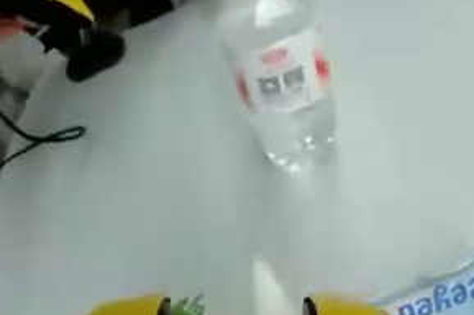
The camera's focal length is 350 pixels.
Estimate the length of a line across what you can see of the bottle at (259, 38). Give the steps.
Physical size ≈ 4.6 cm
Edges: (227, 49), (313, 20)
Size in pixels = √((313 - 227)² + (49 - 20)²) = 91 px
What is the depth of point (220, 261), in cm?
21.8
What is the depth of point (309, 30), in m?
0.165
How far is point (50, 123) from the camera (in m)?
0.424
